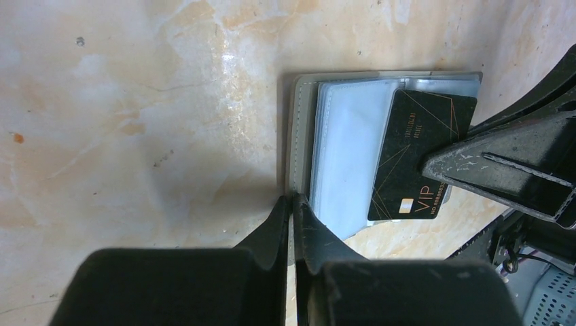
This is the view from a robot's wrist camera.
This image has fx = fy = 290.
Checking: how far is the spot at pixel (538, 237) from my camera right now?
40.1cm.
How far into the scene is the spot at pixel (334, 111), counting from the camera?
13.6cm.
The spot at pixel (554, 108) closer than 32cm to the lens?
Yes.
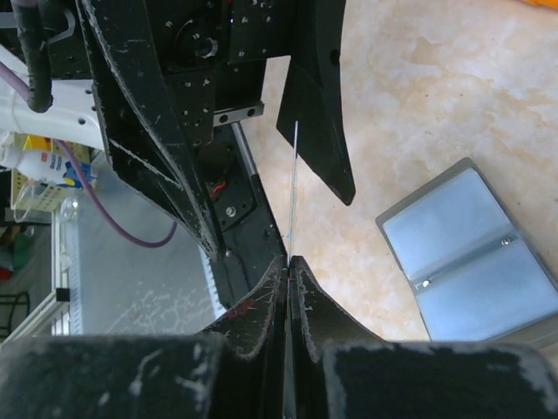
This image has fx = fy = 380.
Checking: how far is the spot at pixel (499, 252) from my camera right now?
28.2cm.
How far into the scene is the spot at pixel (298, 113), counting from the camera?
22.4cm.
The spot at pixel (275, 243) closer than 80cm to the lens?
Yes.
